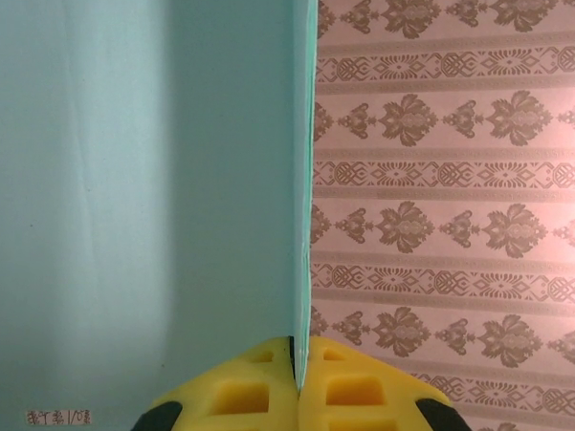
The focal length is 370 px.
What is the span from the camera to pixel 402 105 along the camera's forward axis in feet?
1.609

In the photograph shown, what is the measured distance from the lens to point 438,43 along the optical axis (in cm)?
47.8

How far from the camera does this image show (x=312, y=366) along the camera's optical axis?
7.5cm

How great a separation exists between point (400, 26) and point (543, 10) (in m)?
0.171

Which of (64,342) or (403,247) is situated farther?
(403,247)

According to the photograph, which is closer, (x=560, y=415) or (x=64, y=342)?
(x=64, y=342)

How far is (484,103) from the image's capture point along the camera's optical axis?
0.468 meters

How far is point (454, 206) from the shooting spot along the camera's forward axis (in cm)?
48.0

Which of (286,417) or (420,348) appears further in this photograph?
(420,348)

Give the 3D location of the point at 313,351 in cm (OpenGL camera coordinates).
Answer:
(0.6, -3.0, -8.2)

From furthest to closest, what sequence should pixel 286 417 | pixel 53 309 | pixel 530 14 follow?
pixel 530 14 > pixel 53 309 > pixel 286 417

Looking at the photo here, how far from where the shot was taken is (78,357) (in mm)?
183

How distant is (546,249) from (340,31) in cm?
39.1

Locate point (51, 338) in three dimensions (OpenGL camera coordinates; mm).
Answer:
(-113, -59, -179)

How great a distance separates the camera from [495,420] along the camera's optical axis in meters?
0.475

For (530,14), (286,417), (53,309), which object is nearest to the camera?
(286,417)

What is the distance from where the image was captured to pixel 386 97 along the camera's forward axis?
1.623 ft

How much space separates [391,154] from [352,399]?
1.500 ft

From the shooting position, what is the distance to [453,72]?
47.5 cm

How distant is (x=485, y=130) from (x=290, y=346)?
48.0 centimetres

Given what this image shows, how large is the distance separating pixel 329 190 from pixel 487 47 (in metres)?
0.270

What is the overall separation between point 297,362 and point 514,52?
532 mm

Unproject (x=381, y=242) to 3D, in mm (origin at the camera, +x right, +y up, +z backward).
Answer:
(126, -36, -501)
